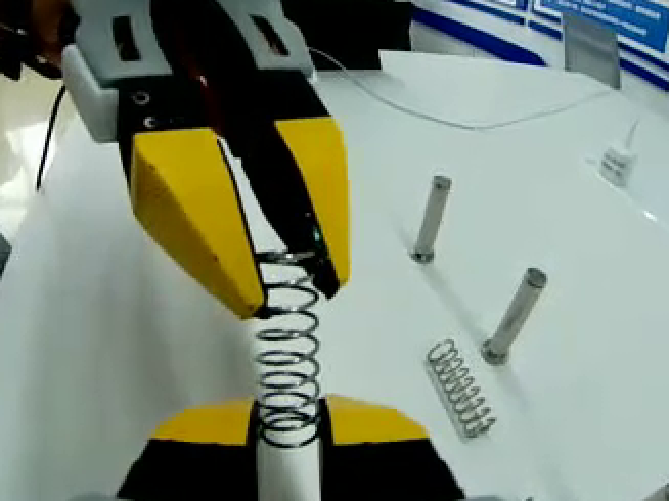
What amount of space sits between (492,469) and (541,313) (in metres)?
0.118

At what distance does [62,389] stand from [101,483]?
0.053 m

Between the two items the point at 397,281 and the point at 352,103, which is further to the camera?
the point at 352,103

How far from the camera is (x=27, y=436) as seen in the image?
0.469 feet

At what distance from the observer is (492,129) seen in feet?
1.641

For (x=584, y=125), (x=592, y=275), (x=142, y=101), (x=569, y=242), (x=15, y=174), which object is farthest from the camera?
(x=15, y=174)

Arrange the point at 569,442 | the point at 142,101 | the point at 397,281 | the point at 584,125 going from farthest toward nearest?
the point at 584,125 → the point at 397,281 → the point at 569,442 → the point at 142,101

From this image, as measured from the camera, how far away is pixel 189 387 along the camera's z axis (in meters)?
0.186

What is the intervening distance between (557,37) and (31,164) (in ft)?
10.205

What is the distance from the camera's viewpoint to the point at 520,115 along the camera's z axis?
56.9 centimetres

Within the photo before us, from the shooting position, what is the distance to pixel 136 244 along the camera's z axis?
10.07 inches

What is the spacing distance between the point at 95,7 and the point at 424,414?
21.3cm

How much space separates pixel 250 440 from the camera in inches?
3.46

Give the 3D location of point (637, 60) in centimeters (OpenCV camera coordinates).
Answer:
(165.7, -92.7, 172.9)

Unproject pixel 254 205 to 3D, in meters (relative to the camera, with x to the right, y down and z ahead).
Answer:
(-0.058, -0.032, 0.310)

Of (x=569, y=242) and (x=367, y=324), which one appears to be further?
(x=569, y=242)

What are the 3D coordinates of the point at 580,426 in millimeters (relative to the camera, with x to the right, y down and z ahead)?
(130, 96, 188)

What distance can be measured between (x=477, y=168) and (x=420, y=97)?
0.669 feet

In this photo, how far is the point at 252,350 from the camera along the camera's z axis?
0.210 meters

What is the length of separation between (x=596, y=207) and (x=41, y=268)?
471mm

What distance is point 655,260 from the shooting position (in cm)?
31.5

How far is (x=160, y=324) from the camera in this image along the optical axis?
0.693 feet

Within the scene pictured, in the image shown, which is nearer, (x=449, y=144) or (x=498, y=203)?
(x=498, y=203)
